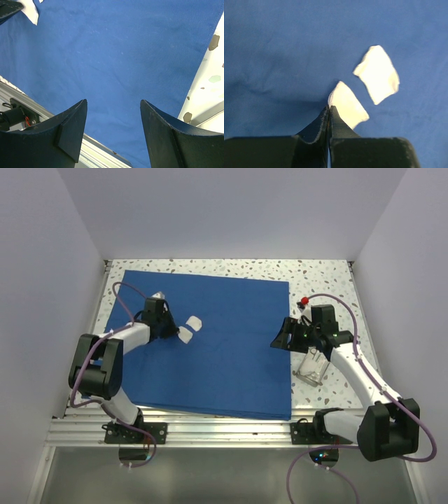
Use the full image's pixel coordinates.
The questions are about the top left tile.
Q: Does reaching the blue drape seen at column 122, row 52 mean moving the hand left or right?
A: Right
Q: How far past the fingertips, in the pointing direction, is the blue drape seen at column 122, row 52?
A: About 127mm
